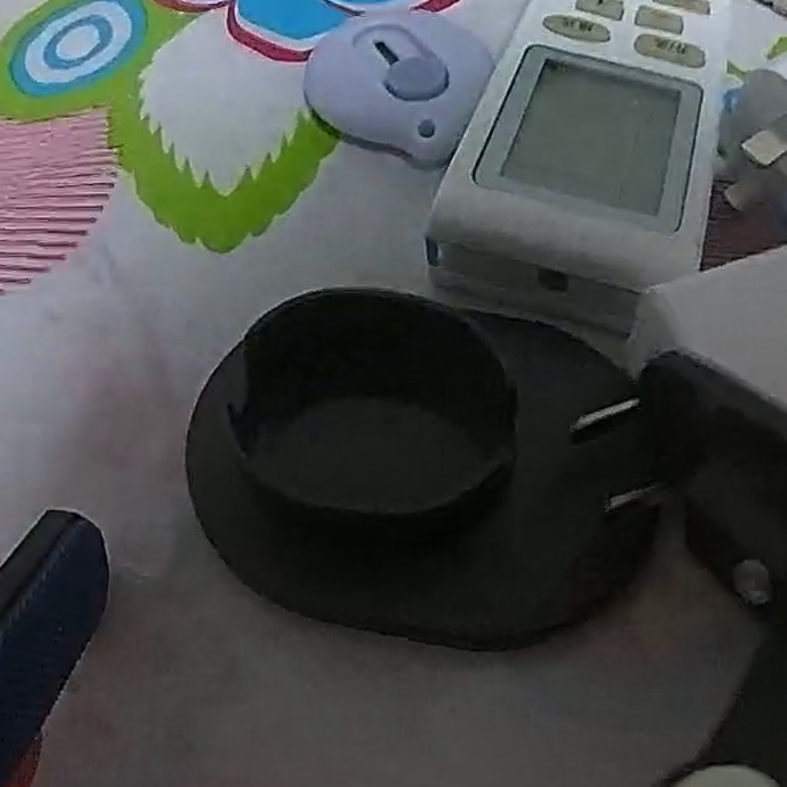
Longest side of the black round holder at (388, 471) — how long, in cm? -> 7.2 cm.
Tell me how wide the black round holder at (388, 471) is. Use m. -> 0.047 m.
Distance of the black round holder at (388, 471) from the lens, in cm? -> 11.8 cm.
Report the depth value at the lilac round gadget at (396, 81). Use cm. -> 15.9 cm.
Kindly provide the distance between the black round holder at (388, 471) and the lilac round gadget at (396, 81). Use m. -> 0.080 m.
